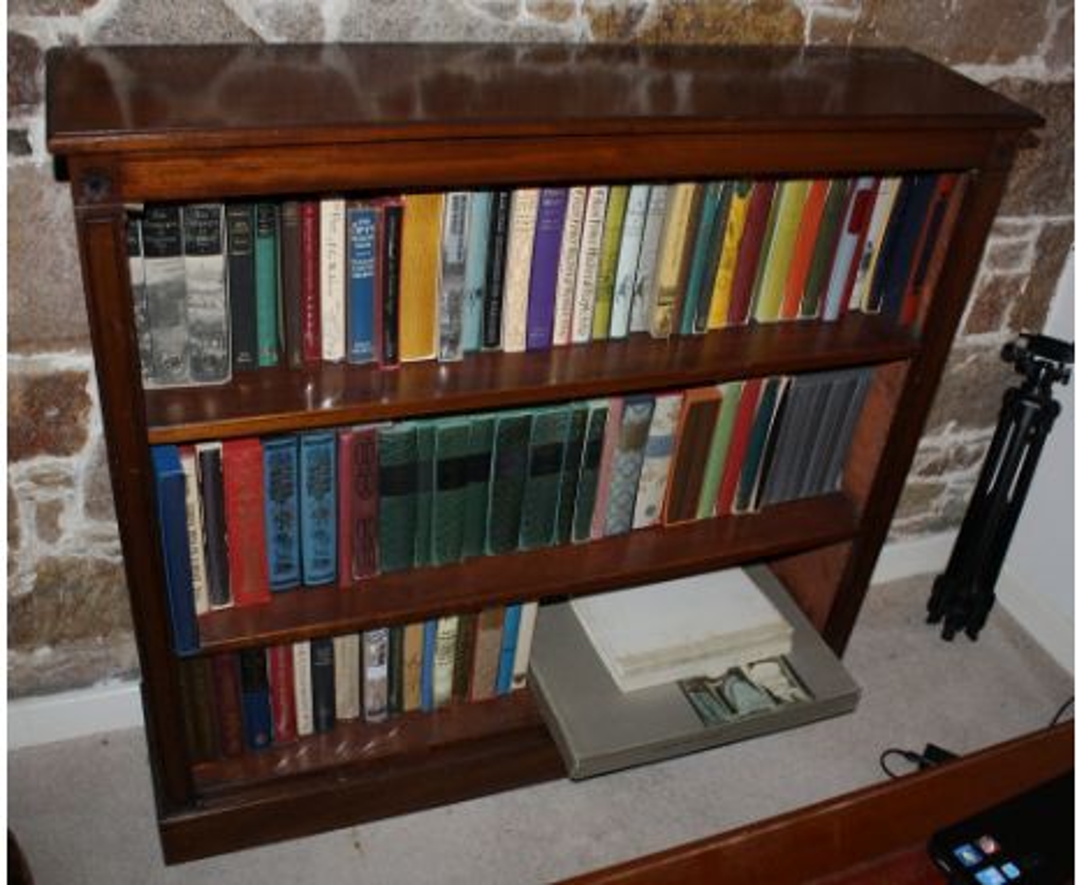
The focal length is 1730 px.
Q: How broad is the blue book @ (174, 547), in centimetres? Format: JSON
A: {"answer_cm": 3.0}
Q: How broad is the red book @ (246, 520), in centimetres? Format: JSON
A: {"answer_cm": 4.6}
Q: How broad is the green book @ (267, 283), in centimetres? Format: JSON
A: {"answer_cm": 2.6}
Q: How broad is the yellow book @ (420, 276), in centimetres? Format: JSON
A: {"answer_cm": 5.0}
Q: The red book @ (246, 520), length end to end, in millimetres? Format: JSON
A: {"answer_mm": 215}
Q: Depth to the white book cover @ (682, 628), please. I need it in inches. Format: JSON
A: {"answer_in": 104.2}
